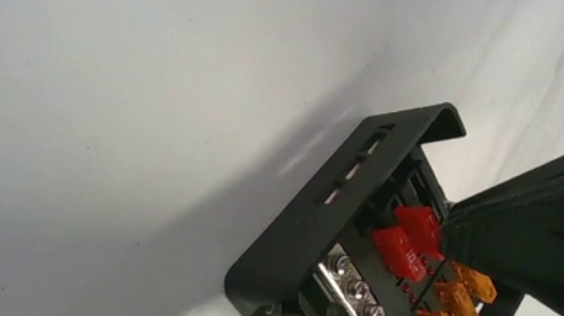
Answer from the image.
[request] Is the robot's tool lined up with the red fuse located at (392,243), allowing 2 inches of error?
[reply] Yes.
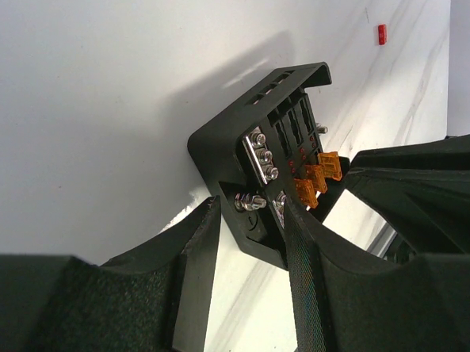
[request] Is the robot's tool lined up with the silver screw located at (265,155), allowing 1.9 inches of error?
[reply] Yes.
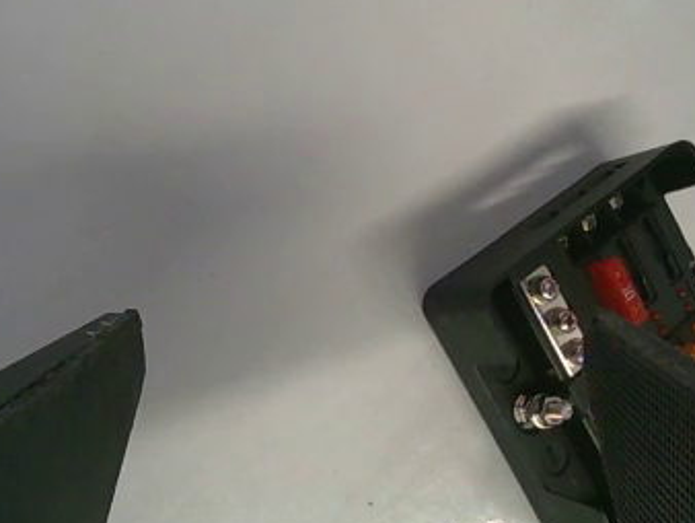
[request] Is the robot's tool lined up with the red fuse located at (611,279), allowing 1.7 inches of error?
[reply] No.
